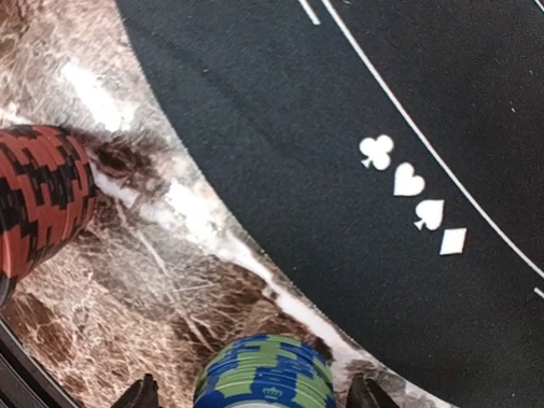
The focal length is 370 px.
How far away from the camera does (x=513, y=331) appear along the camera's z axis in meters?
0.10

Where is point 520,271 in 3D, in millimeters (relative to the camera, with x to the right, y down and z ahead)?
(74, 20, 91)

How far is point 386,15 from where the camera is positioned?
0.08 metres

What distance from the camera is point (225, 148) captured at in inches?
3.65

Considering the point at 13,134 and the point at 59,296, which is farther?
the point at 59,296

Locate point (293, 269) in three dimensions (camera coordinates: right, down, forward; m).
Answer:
(0.006, 0.017, 0.097)

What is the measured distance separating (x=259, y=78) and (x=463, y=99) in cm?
5.3

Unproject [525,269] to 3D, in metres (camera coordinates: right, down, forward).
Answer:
(0.075, 0.019, 0.091)

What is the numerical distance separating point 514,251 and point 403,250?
1.39 inches

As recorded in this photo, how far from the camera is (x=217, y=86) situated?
90 millimetres

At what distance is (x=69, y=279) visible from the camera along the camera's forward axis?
0.349 feet

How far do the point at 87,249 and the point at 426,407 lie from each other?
0.12m

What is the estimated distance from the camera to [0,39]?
0.09 m

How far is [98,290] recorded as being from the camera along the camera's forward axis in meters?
0.11

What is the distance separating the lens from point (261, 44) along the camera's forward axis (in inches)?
3.43

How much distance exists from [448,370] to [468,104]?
0.08 meters

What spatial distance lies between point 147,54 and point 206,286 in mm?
67

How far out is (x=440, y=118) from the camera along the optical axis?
0.283 ft

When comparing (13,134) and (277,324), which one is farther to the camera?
(277,324)

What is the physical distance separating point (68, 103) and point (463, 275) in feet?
0.41
